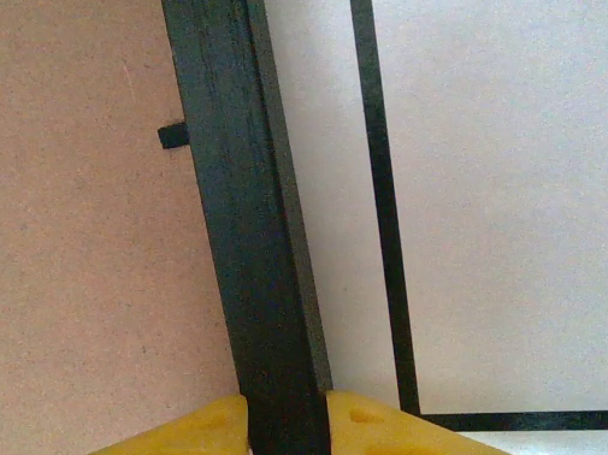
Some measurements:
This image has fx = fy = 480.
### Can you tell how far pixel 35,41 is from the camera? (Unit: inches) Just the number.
4.0

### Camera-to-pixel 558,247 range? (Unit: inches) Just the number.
3.5

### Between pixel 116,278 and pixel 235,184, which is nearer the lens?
pixel 235,184

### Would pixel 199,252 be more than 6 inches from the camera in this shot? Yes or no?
no

